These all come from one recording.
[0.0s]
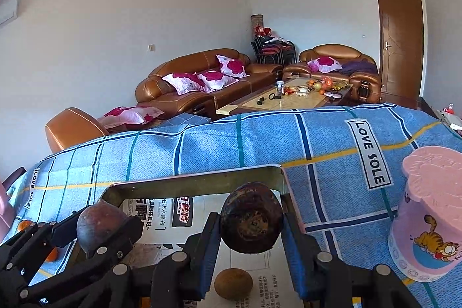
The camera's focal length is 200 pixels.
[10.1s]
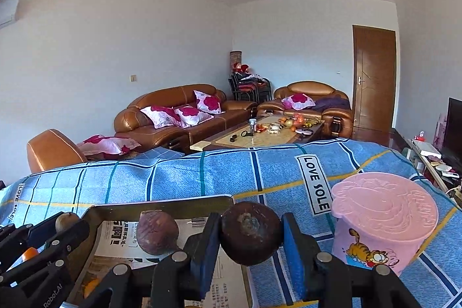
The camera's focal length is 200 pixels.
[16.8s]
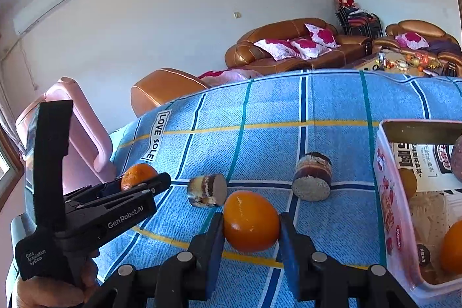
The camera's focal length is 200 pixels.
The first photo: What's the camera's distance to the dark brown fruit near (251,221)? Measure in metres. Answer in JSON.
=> {"result_m": 0.110}
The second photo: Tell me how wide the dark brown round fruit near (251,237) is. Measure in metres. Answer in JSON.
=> {"result_m": 0.036}
